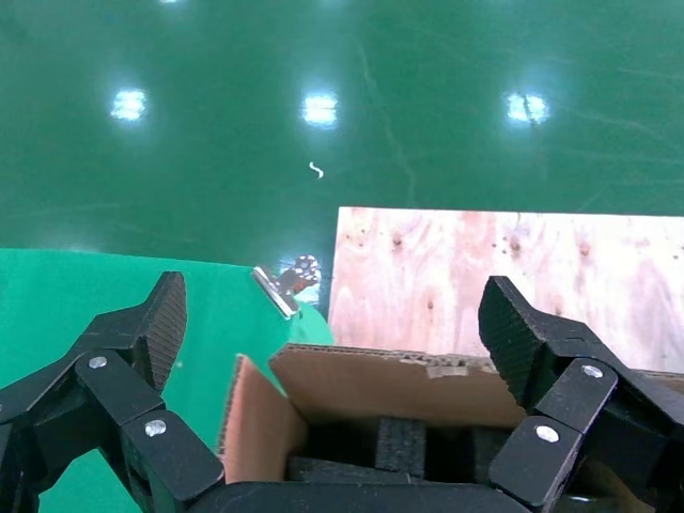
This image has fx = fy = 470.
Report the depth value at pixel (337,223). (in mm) 580 mm
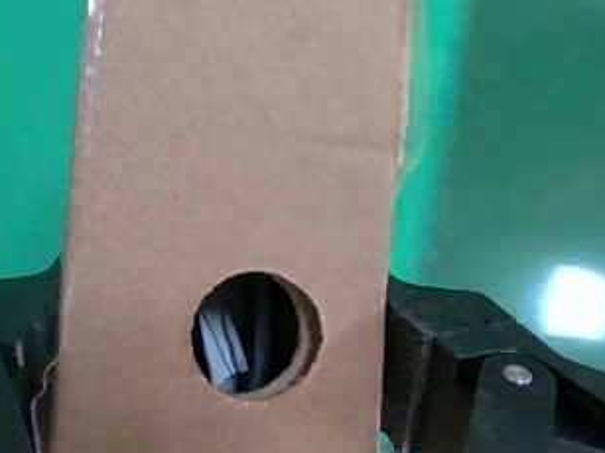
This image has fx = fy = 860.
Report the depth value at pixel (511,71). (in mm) 674 mm
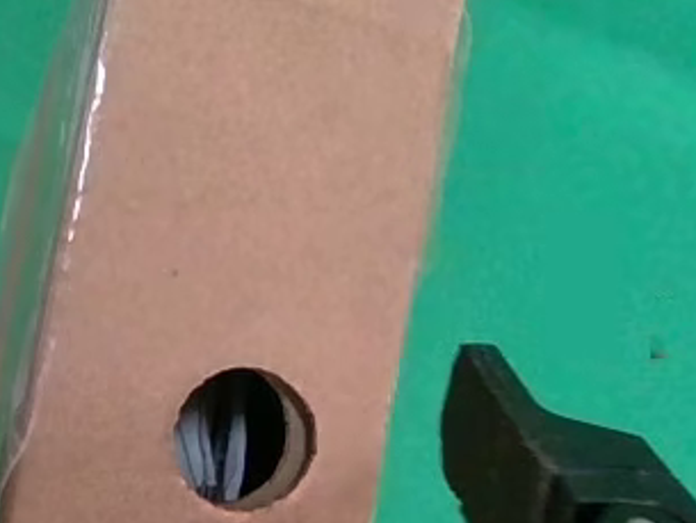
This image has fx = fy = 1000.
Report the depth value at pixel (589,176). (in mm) 460 mm
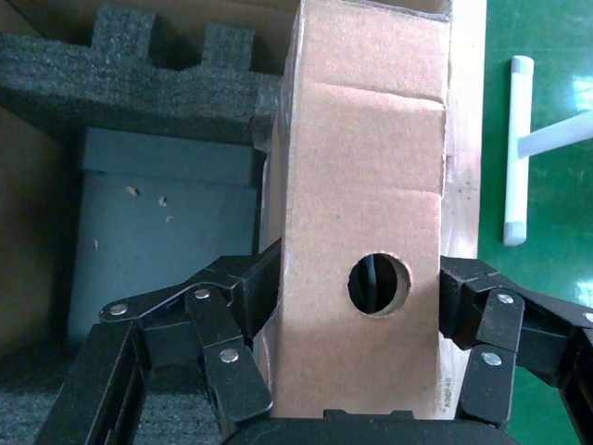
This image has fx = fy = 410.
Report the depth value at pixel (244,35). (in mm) 345 mm
